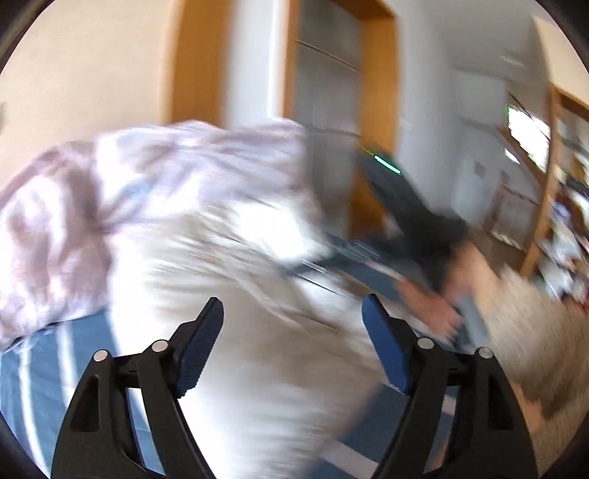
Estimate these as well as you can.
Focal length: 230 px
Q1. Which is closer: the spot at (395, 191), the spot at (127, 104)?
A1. The spot at (395, 191)

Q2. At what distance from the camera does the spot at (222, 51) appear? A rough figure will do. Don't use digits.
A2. Forty-four centimetres

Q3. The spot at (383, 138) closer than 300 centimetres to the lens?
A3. Yes

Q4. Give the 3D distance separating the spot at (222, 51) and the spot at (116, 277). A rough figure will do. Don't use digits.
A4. Sixty-two centimetres

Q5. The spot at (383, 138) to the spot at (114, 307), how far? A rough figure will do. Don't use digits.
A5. One hundred fifty-nine centimetres

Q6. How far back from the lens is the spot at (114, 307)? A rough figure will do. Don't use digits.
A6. Thirty-one centimetres

